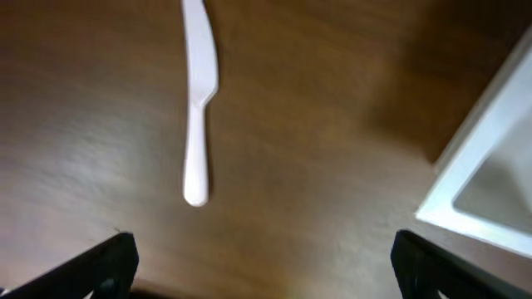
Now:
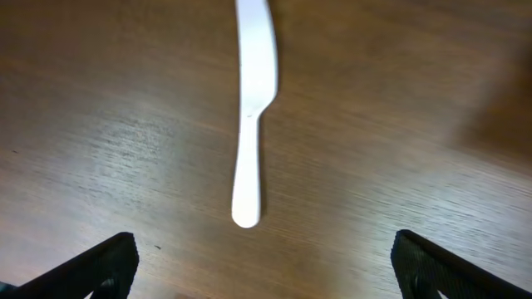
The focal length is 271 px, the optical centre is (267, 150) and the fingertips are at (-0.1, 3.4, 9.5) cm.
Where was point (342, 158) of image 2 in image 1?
[275, 141]
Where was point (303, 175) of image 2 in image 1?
[244, 158]
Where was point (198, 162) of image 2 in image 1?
[154, 147]
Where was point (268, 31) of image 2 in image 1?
[209, 33]
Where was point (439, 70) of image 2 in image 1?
[342, 70]
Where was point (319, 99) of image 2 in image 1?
[253, 92]
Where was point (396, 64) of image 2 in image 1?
[310, 65]
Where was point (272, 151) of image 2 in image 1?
[217, 136]
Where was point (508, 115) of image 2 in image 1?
[395, 106]
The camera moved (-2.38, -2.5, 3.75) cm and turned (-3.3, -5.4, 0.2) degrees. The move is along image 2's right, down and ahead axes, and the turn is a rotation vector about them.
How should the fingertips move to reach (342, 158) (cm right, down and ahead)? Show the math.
Same point in image 1: (275, 141)
Lens distortion: small
With the camera's turn undone = (275, 141) rotated by (3.3, 5.4, -0.2) degrees = (301, 125)
Shift in x = 301 - 342 = -41 px
Pixels from centre = 301 - 267 = 34 px
Depth = (focal length · move right - pixels from centre · move ahead) / shift = (271 · (-2.38) - 34 · 3.75) / (-41) = (-644.98 - 127.5) / (-41) = -772.48 / (-41) = 18.8 cm
Right of the camera = (x - centre x) · depth / focal length = (342 - 267) · 18.8 / 271 = 5.2 cm
Down from the camera = (y - centre y) · depth / focal length = (158 - 150) · 18.8 / 271 = 0.6 cm
Offset = (right, down, depth) - fingertips = (5.2, 0.6, 18.8) - (-0.1, 3.4, 9.5) = (5.3, -2.8, 9.3) cm
Between the fingers? no
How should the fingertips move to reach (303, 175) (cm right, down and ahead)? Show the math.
Same point in image 1: (244, 158)
Lens distortion: small
With the camera's turn undone = (244, 158) rotated by (3.3, 5.4, -0.2) degrees = (270, 142)
Shift in x = 270 - 303 = -33 px
Pixels from centre = 270 - 267 = 3 px
Depth = (focal length · move right - pixels from centre · move ahead) / shift = (271 · (-2.38) - 3 · 3.75) / (-33) = (-644.98 - 11.25) / (-33) = -656.23 / (-33) = 19.9 cm
Right of the camera = (x - centre x) · depth / focal length = (303 - 267) · 19.9 / 271 = 2.6 cm
Down from the camera = (y - centre y) · depth / focal length = (175 - 150) · 19.9 / 271 = 1.8 cm
Offset = (right, down, depth) - fingertips = (2.6, 1.8, 19.9) - (-0.1, 3.4, 9.5) = (2.7, -1.6, 10.4) cm
Between the fingers? no
